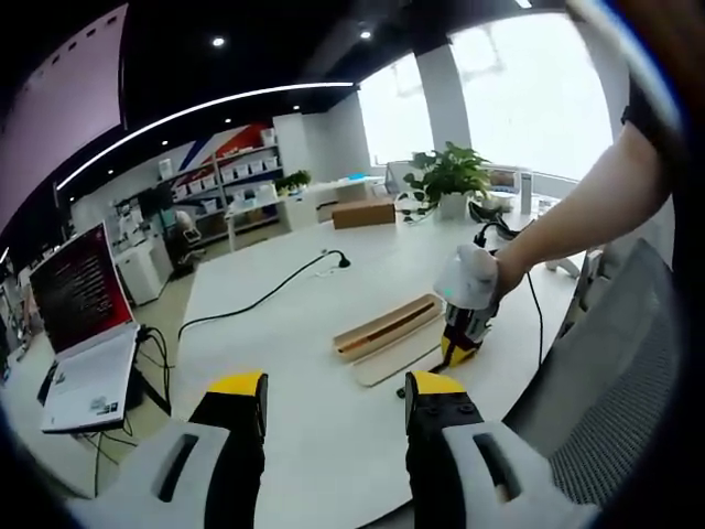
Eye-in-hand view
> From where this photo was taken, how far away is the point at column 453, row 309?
Around 12.7 inches
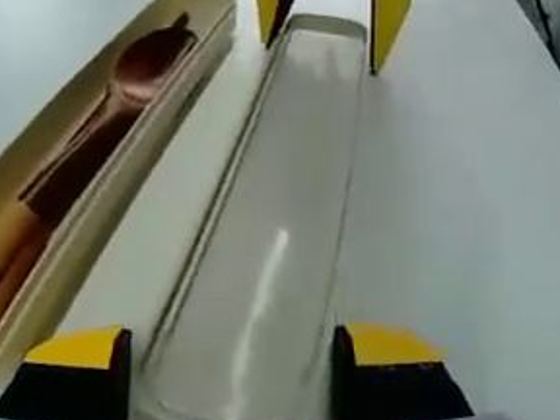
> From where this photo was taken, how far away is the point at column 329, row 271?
Around 5.8 inches
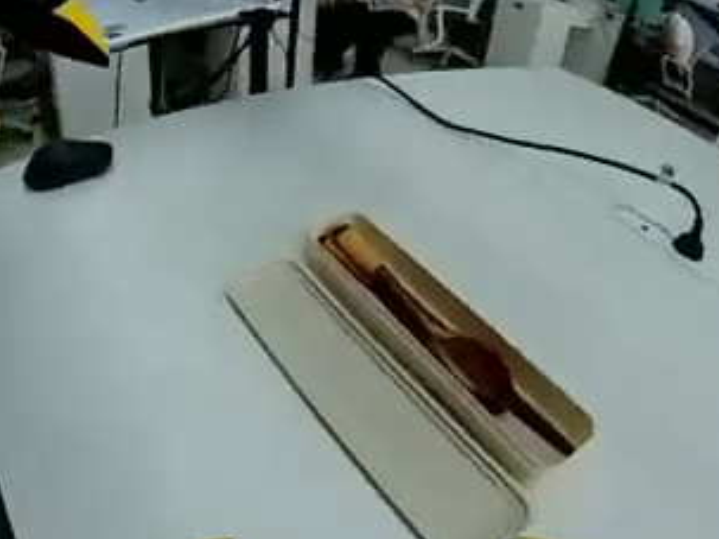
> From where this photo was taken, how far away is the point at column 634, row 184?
Around 22.5 inches
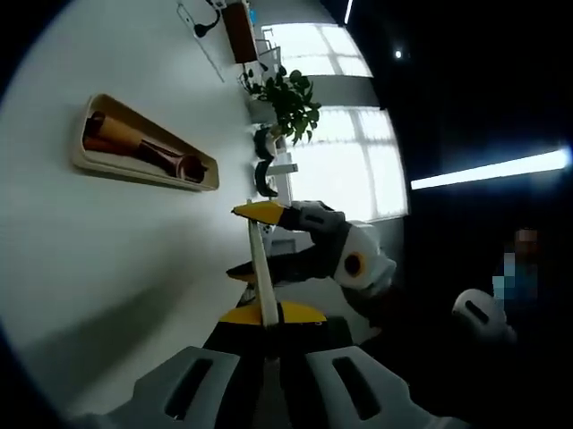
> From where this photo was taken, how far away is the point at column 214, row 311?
Around 10.1 inches
